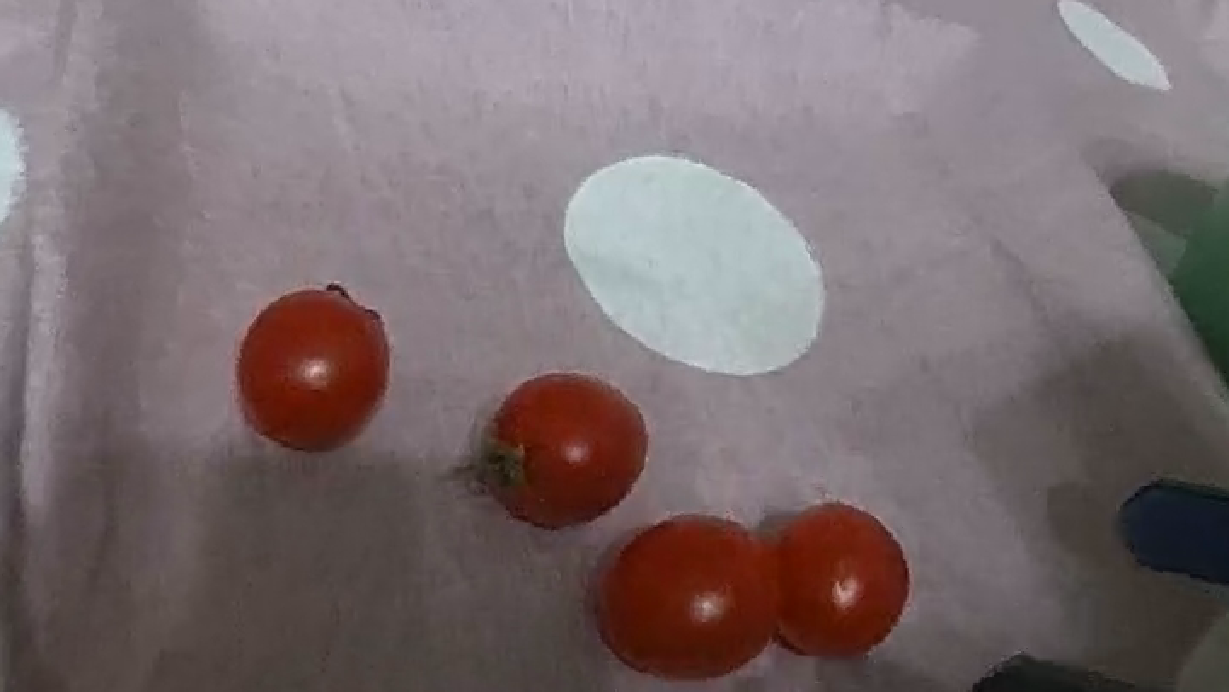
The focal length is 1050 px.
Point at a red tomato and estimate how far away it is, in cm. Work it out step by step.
Location: (312, 370)
Endpoints: (312, 290), (312, 450)
Apparent size = 450 − 290 = 160 px
Real size ≈ 2.9 cm
Distance = focal length × real size / apparent size = 1050 × 2.9 / 160 = 19.0 cm
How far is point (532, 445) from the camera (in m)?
0.18
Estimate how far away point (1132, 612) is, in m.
0.21
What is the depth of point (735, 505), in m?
0.21
